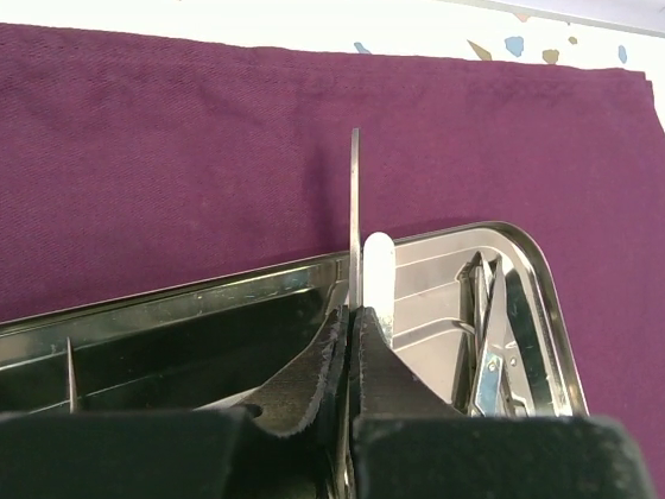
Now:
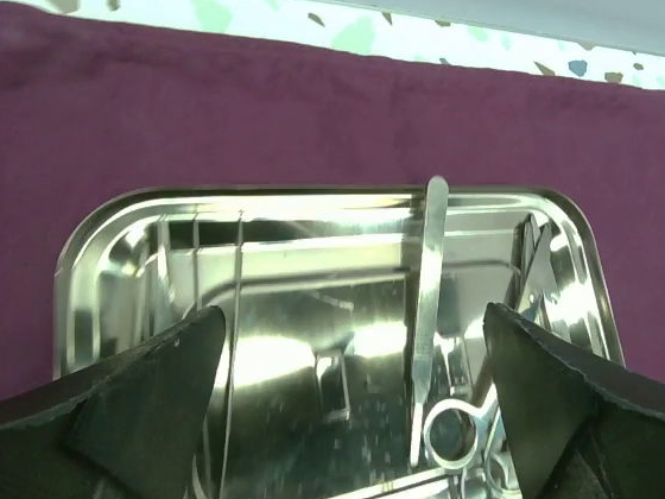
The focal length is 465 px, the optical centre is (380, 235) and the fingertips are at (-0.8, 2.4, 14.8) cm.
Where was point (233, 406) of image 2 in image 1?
out of view
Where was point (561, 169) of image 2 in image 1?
[507, 184]
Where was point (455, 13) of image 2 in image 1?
out of view
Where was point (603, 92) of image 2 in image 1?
[544, 78]
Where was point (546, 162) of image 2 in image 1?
[491, 178]
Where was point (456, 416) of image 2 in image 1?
out of view
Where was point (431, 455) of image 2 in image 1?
out of view
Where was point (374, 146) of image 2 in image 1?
[275, 192]
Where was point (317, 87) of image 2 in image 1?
[178, 107]
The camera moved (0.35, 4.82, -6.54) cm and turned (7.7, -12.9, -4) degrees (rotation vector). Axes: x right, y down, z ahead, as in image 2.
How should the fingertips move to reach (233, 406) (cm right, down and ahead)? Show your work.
Same point in image 1: out of view, so can't triangulate
Depth by eye ≈ 17.0 cm
Right of the camera = (x - centre x) × depth / focal length = (233 - 380) × 17.0 / 465 = -5.4 cm
Down from the camera = (y - centre y) × depth / focal length = (406 - 235) × 17.0 / 465 = 6.3 cm
From the fingertips = (right, down, depth) - fingertips = (-5.4, 6.3, 17.0) - (-0.8, 2.4, 14.8) = (-4.6, 3.9, 2.2) cm
Is that point where the fingertips would close? no
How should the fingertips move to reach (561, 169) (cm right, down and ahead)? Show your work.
Same point in image 1: (507, 184)
Lens distortion: small
Corrected for the turn = (507, 184) rotated by (-7.7, 12.9, 4) degrees = (630, 259)
Parallax in y = 259 - 169 = 90 px
Pixels from centre = 259 - 235 = 24 px
Depth = (focal length × move down - pixels from centre × move ahead) / parallax = (465 × 4.82 - 24 × (-6.54)) / 90 = (2241.3 - (-156.96)) / 90 = 2398.26 / 90 = 26.6 cm
Right of the camera = (x - centre x) × depth / focal length = (561 - 380) × 26.6 / 465 = 10.4 cm
Down from the camera = (y - centre y) × depth / focal length = (169 - 235) × 26.6 / 465 = -3.8 cm
From the fingertips = (right, down, depth) - fingertips = (10.4, -3.8, 26.6) - (-0.8, 2.4, 14.8) = (11.2, -6.2, 11.8) cm
Is that point where the fingertips would close? no
